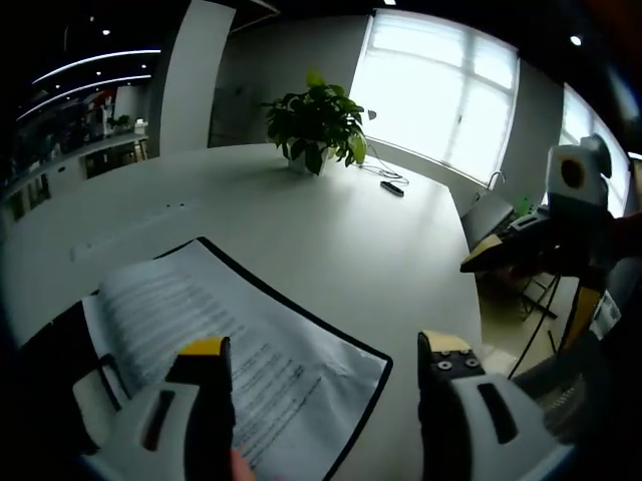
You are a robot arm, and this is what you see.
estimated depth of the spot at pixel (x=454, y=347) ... 0.077 m
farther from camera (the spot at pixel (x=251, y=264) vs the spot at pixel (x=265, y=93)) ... the spot at pixel (x=265, y=93)
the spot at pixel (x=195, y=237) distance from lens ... 0.293 m
